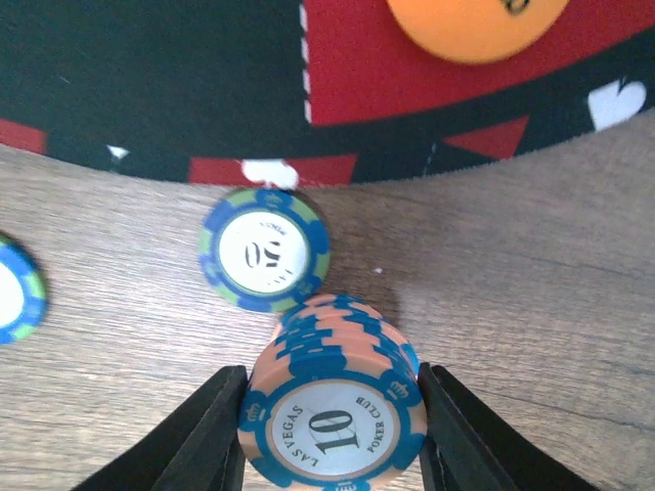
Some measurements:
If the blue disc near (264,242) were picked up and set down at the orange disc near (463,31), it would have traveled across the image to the right.
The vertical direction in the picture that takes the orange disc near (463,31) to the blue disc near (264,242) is down.
